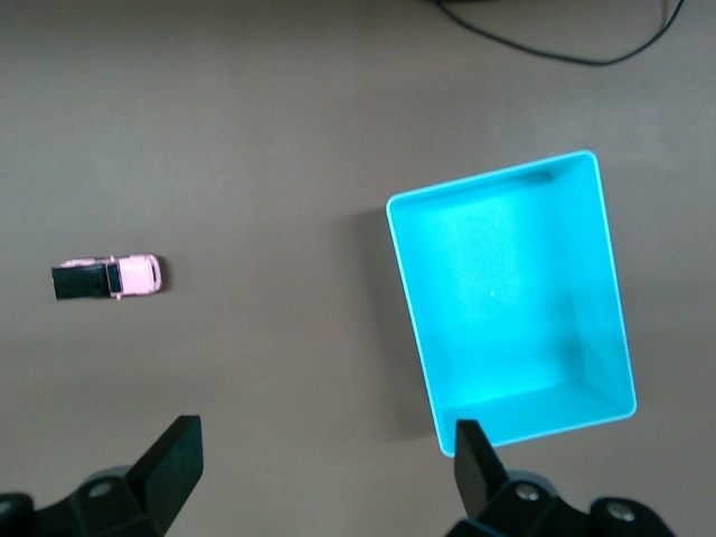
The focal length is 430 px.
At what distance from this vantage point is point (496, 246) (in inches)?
23.09

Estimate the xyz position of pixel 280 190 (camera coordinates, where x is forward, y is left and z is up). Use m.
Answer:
(0.580, 0.108, 0.107)

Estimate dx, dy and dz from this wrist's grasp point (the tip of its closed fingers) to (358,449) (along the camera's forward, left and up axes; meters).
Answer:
(0.461, -0.008, -0.199)

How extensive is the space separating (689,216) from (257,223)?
23.07 inches

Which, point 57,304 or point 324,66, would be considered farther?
point 57,304

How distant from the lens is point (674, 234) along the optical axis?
58.5 cm

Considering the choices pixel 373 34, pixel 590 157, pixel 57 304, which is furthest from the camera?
pixel 57 304

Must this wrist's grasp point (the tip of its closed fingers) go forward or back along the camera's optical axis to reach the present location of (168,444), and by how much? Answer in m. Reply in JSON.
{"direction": "back", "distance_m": 0.037}

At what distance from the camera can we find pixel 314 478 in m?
0.631

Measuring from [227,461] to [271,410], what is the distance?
0.340 ft

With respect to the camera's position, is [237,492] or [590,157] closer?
[590,157]

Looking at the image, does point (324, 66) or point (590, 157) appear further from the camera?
point (324, 66)

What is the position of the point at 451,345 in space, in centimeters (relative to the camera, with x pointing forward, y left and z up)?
(60.3, -12.6, -10.4)

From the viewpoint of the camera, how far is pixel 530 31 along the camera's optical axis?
555 mm

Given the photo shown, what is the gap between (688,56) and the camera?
558mm

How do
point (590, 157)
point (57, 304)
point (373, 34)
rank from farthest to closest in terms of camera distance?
point (57, 304), point (373, 34), point (590, 157)

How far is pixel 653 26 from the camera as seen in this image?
1.816 feet

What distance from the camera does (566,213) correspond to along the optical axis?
55.9 centimetres

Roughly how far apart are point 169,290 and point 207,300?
0.179 feet

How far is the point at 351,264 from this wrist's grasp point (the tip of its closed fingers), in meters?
0.433

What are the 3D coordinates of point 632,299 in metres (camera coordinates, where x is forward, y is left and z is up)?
(0.596, -0.378, -0.040)

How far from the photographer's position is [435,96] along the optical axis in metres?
0.565

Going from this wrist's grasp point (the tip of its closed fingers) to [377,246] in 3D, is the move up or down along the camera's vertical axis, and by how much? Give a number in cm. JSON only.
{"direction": "up", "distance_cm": 9.2}

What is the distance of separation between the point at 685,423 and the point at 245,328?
0.643m

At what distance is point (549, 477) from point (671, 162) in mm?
472

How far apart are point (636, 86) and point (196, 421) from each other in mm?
657

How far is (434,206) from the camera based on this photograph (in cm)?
58.0
